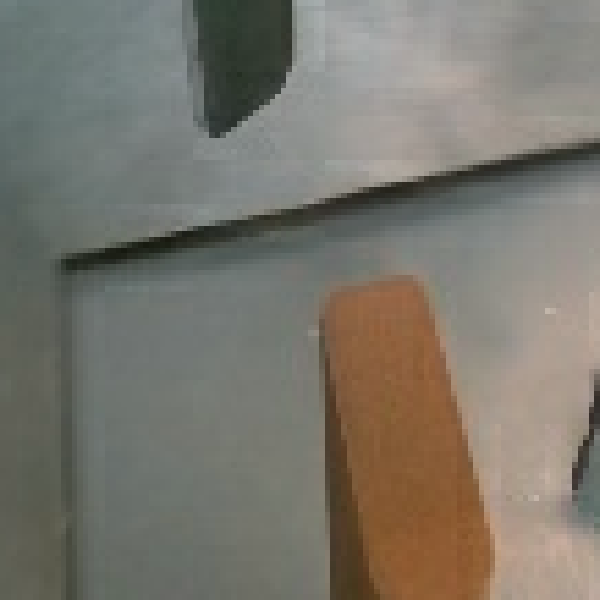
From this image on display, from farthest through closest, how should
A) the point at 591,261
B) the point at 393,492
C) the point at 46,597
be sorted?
the point at 591,261
the point at 46,597
the point at 393,492

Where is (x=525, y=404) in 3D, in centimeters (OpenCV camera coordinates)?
(9.5, 3.3, 35.7)

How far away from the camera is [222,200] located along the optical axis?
0.41m

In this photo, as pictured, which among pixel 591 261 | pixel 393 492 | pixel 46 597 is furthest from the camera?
pixel 591 261

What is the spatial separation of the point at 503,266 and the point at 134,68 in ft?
0.59

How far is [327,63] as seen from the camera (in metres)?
0.41

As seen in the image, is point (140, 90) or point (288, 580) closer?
point (288, 580)

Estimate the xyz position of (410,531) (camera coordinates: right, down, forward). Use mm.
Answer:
(21, 32, 158)

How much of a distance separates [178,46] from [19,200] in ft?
0.29

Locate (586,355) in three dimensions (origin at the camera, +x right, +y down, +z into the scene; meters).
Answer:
(0.125, 0.018, 0.368)

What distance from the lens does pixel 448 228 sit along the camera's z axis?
1.348 ft

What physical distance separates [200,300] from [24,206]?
3.31 inches

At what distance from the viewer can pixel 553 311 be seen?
38.2cm

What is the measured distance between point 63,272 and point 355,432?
0.875 feet

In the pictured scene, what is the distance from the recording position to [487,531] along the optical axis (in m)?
0.16

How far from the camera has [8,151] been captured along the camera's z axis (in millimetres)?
396

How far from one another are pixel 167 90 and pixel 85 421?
0.12m

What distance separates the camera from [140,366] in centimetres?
37.7

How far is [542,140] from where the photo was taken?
16.54 inches

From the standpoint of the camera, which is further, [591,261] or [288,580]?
[591,261]

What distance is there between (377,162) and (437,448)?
25.5 cm

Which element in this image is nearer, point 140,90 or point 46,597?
point 46,597

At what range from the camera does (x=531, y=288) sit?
389mm
